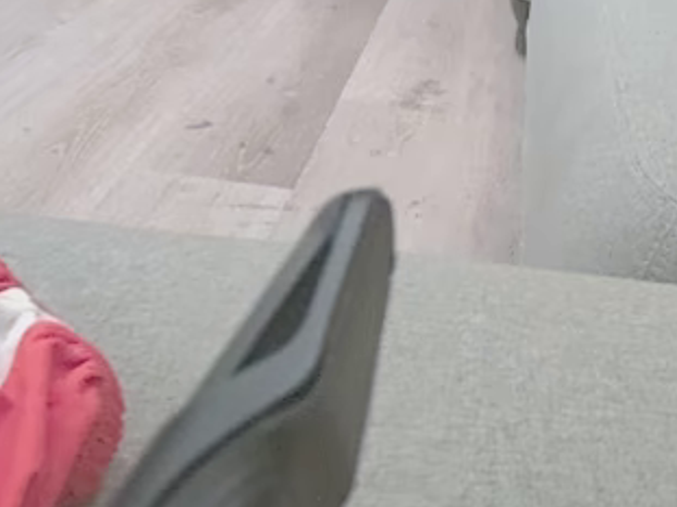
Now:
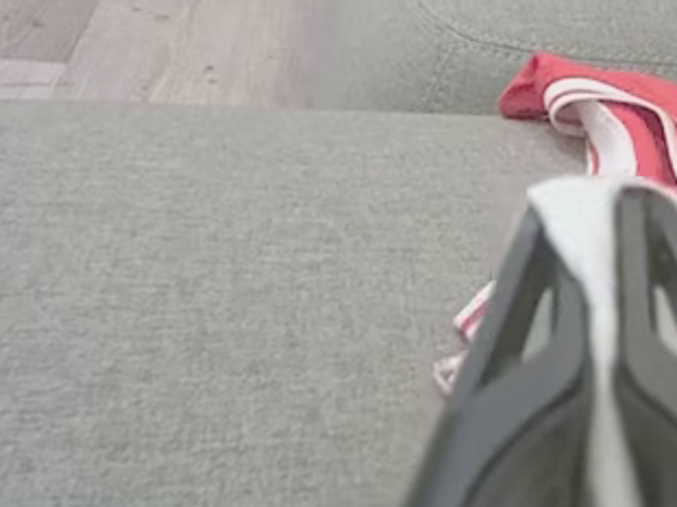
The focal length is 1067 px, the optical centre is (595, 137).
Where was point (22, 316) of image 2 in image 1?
[388, 444]
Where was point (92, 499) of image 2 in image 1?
out of view
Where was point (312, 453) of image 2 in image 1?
out of view
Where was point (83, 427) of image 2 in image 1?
out of view
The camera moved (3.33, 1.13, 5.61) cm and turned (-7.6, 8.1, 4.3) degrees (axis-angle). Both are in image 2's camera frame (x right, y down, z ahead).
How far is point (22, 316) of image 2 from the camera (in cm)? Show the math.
In image 1: (388, 444)
Lens distortion: small
With the camera's turn undone = (388, 444) rotated by (7.6, -8.1, -4.3) degrees = (254, 324)
Disparity in x = 254 − 22 = 232 px
Pixels from centre = 254 − 595 = -341 px
Depth = (focal length × move right − pixels from centre × move ahead) / disparity = (1067 × 3.33 − (-341) × 5.61) / 232 = (3553.11 − (-1913.01)) / 232 = 5466.12 / 232 = 23.6 cm
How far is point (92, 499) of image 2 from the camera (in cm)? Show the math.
In image 1: out of view, so can't triangulate
Depth ≈ 19.0 cm
